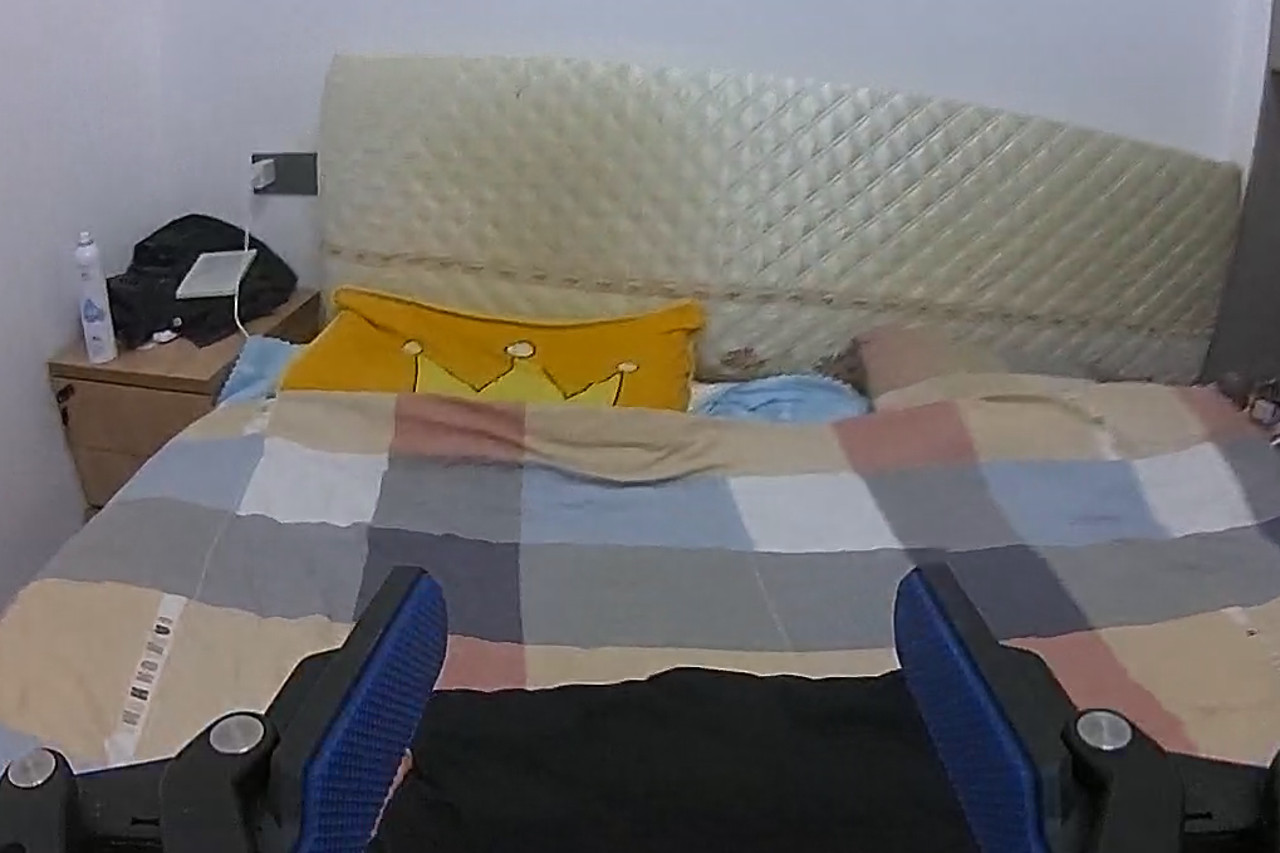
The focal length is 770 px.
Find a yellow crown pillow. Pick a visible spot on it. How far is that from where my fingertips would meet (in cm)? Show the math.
Where the fingertips would meet: at (675, 571), depth ~ 13.1 cm
Yellow crown pillow: at (496, 348), depth ~ 115.0 cm
Ahead = object depth - fingertip depth = 115.0 - 13.1 = 101.9 cm
Right of the fingertips ~ -27.2 cm
Down from the fingertips ~ -6.7 cm
Straight-line distance = sqrt(ahead**2 + right**2 + down**2) = sqrt(101.9**2 + (-27.2)**2 + (-6.7)**2) = 105.7 cm
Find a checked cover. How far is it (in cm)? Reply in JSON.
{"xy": [634, 549], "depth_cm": 85.1}
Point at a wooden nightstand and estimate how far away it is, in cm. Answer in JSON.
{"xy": [145, 398], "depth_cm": 107.0}
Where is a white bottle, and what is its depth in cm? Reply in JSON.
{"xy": [91, 298], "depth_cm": 102.6}
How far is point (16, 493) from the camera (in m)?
0.968
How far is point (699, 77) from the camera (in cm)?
119.5
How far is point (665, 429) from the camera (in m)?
1.029
